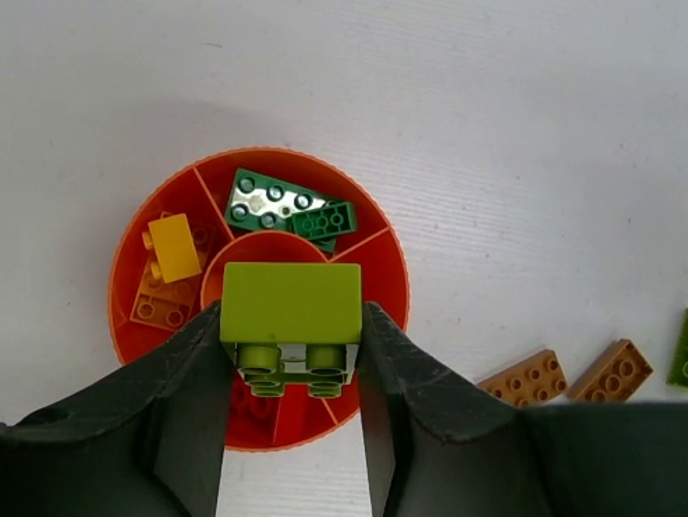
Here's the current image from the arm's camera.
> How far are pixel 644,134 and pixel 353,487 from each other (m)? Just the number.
0.348
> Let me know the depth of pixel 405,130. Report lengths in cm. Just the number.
38.8
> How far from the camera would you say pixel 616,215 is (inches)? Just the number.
16.9
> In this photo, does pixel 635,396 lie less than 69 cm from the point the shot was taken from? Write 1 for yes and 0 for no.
1
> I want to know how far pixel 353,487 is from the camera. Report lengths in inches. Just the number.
14.5
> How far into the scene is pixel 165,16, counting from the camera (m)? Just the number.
0.349
